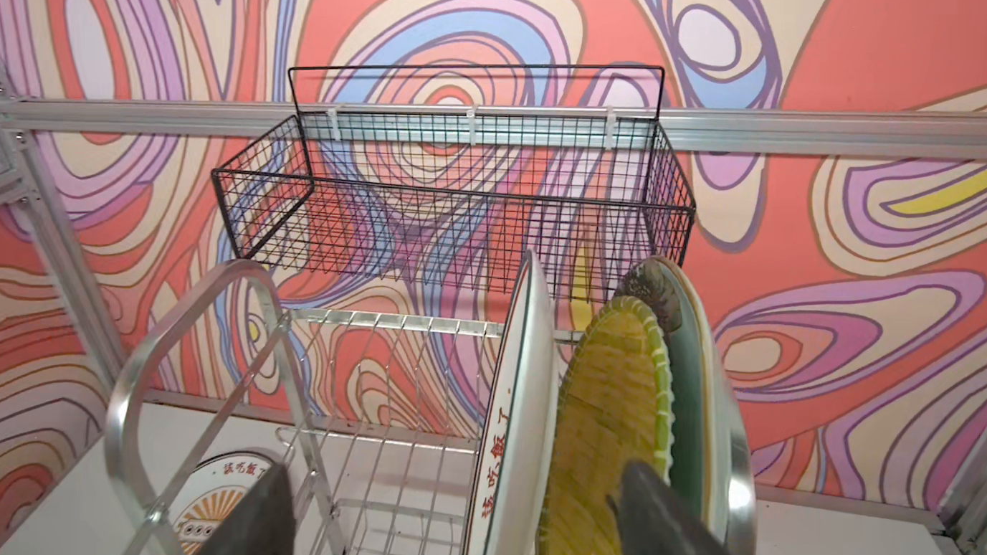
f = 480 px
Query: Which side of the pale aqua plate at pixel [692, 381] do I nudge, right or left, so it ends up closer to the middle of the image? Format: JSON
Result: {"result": "right"}
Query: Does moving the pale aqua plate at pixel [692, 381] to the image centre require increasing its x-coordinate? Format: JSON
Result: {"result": "no"}
